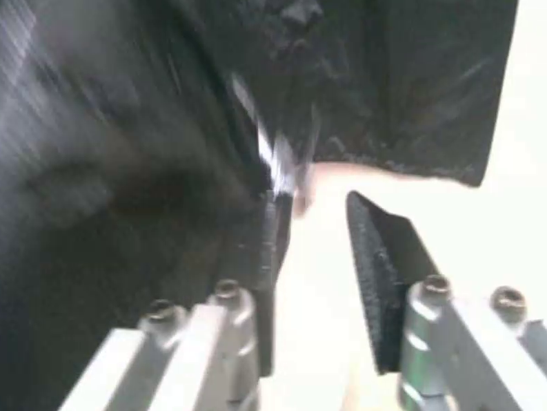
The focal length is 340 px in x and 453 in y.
**From the camera, how far is point x=463, y=91 in centimetres?**
roughly 28.7 cm

**What's the distance to point x=356, y=119 from the camera position in centimetres?**
roughly 34.8 cm

**Point x=369, y=164 is how far from the camera in centimetres?**
roughly 36.6 cm

**Which is farther from the spot the photo was taken from, point x=361, y=91 or point x=341, y=181?**
point x=341, y=181

**please estimate depth for point x=469, y=0
Answer in centimetres.**
roughly 25.7 cm

**Point x=283, y=65 — depth in centimetres?**
roughly 33.4 cm

**Kindly provide the distance between point x=356, y=119 and point x=283, y=65. Answer in centimetres.**
roughly 8.7 cm

